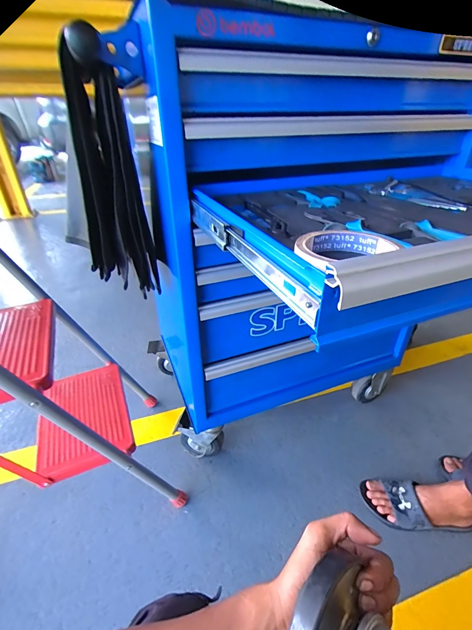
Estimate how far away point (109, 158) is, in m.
0.47
